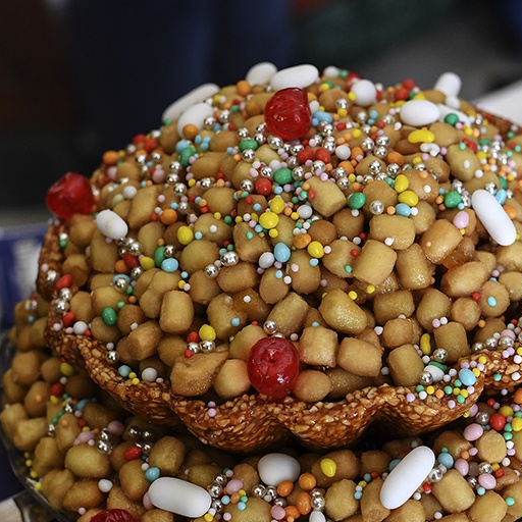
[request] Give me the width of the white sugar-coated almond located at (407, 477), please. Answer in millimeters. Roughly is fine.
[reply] 13
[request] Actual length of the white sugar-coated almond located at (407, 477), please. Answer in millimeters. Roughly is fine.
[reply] 30
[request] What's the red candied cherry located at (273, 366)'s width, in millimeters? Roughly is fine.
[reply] 21
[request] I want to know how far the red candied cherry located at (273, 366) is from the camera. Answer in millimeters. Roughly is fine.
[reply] 583
